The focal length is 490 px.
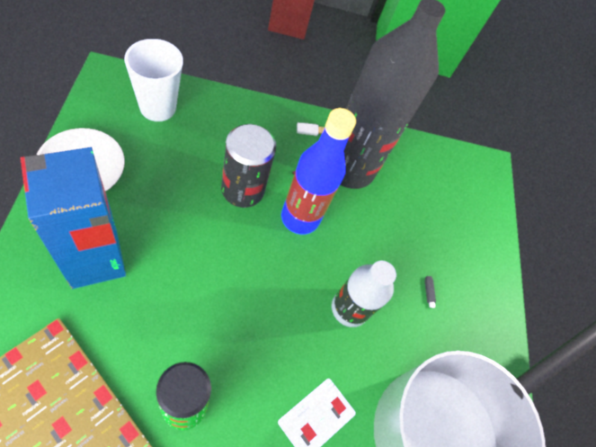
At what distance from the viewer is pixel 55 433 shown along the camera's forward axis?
0.54 metres

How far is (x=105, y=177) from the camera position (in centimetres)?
70.5

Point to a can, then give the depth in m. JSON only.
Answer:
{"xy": [183, 395], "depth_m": 0.473}

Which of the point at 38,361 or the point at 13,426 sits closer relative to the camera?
the point at 13,426

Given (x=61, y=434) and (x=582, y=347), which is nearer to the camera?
(x=61, y=434)

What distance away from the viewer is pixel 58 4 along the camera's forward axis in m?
1.96

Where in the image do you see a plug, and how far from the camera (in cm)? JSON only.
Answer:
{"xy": [430, 291], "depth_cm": 71.9}

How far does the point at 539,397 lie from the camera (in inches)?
62.82

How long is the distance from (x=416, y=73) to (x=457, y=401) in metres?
0.42

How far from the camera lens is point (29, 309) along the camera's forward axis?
23.88 inches

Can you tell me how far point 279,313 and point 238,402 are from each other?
0.412 ft

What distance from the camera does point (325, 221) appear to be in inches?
29.48

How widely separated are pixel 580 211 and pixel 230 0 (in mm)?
1718

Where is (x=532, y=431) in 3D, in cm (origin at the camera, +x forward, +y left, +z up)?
(58.0, -27.1, -24.0)

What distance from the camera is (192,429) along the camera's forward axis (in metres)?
0.58

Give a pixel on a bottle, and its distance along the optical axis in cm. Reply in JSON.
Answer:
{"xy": [364, 293], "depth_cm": 59.3}

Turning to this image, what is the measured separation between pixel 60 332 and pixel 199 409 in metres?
0.23

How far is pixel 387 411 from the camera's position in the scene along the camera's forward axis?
58.7cm

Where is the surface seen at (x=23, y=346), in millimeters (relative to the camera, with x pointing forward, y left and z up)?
(575, 326, -146)
